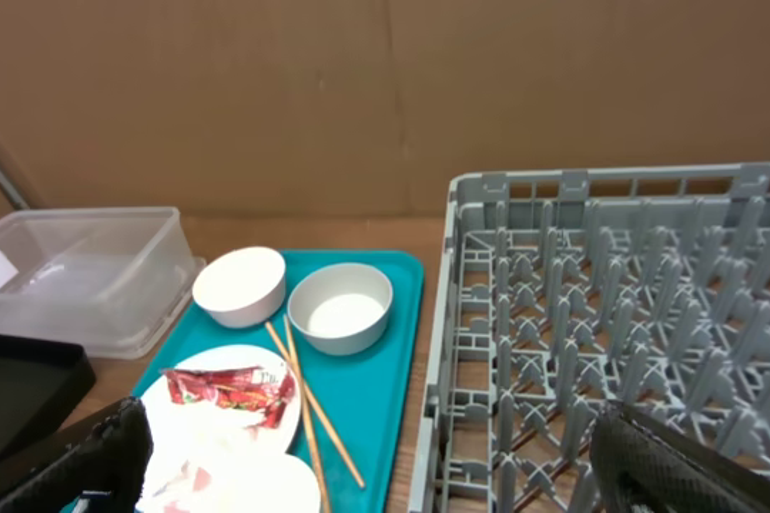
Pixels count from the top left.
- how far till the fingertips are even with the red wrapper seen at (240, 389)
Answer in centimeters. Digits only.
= 28.9
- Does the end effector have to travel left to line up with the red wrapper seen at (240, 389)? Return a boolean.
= true
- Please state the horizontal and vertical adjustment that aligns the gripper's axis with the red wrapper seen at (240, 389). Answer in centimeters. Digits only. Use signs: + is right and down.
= -12.9, 24.1
